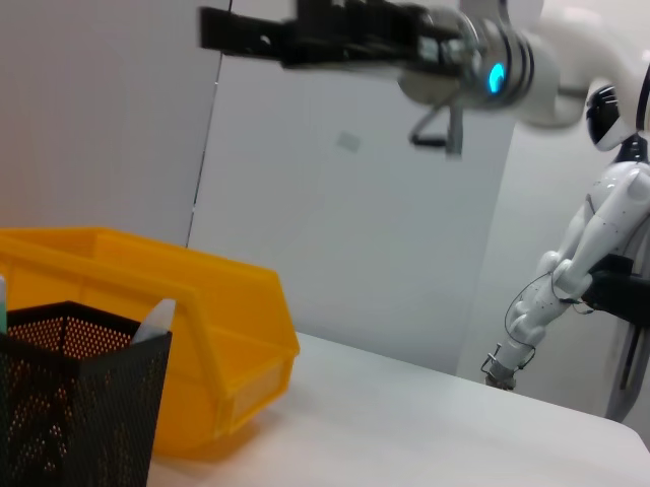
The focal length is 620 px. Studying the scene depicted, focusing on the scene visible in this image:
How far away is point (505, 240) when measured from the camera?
2447mm

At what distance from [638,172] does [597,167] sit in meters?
0.58

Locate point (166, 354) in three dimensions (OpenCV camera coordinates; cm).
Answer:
(-8.1, 5.8, 33.1)

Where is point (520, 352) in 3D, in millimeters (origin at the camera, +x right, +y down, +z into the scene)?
(635, 336, 1959)

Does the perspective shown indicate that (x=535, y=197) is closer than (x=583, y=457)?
No

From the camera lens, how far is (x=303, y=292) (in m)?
0.86

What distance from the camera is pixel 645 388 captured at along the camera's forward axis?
191.3 cm

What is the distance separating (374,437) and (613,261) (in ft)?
5.34

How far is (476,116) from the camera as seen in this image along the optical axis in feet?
2.60

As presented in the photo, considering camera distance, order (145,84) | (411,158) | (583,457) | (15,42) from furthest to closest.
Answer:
(411,158) → (145,84) → (583,457) → (15,42)

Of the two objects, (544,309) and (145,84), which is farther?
(544,309)

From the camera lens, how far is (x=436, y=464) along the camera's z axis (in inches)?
19.93

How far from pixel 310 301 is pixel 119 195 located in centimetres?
29.7

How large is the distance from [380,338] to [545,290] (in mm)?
1206

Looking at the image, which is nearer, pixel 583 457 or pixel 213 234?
pixel 583 457

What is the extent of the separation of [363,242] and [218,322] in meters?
0.34

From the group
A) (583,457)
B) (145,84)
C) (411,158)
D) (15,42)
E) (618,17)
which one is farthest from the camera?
(618,17)

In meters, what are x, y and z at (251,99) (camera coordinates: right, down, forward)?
(-0.092, -0.201, 0.849)

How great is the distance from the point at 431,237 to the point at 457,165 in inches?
3.92

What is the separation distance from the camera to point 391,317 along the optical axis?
0.83 meters

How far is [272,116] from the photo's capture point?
0.85 m

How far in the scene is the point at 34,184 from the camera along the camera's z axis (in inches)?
22.40

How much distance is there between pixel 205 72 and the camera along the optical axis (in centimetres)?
82.6
